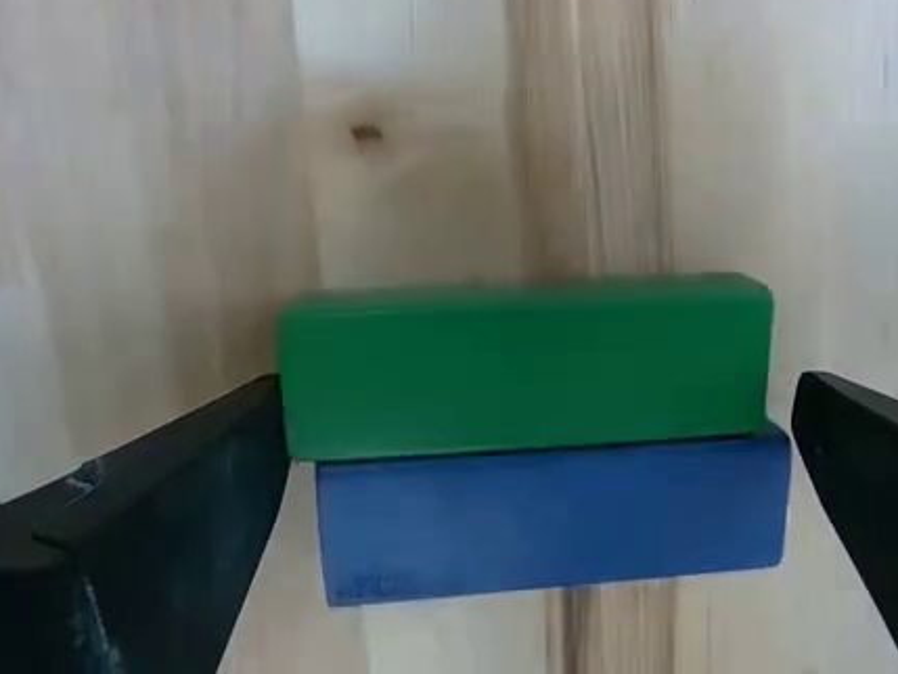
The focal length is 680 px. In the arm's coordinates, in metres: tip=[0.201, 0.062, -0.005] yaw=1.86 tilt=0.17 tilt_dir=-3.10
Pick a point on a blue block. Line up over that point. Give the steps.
Blue block: pixel (480, 524)
Where the gripper would land: (562, 408)
Error right in the image ≈ -0.014 m
Error up in the image ≈ -0.016 m
Image right, in the arm's axes = (cos(yaw), sin(yaw)) = (cos(1.86), sin(1.86)) = (-0.285, 0.958)
Image up, in the arm's axes = (-sin(yaw), cos(yaw)) = (-0.958, -0.285)
Move = error right * image right + error up * image up = -0.014 * (-0.285, 0.958) + (-0.016) * (-0.958, -0.285) = (0.019, -0.009) m
Target = tip + move = (0.201, 0.062) + (0.019, -0.009) = (0.220, 0.053) m
Length of the move = sqrt(0.019^2 + (-0.009)^2) = 0.021 m
Already lined up (within 0.02 m)? 0.021 >= 0.02, so no
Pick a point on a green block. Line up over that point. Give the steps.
Green block: pixel (446, 369)
Where the gripper would land: (562, 408)
Error right in the image ≈ -0.018 m
Error up in the image ≈ 0.009 m
Image right, in the arm's axes = (cos(yaw), sin(yaw)) = (cos(1.86), sin(1.86)) = (-0.285, 0.958)
Image up, in the arm's axes = (-sin(yaw), cos(yaw)) = (-0.958, -0.285)
Move = error right * image right + error up * image up = -0.018 * (-0.285, 0.958) + 0.009 * (-0.958, -0.285) = (-0.003, -0.020) m
Target = tip + move = (0.201, 0.062) + (-0.003, -0.020) = (0.198, 0.042) m
Length of the move = sqrt((-0.003)^2 + (-0.020)^2) = 0.02022 m
Already lined up (within 0.02 m)? 0.02022 >= 0.02, so no
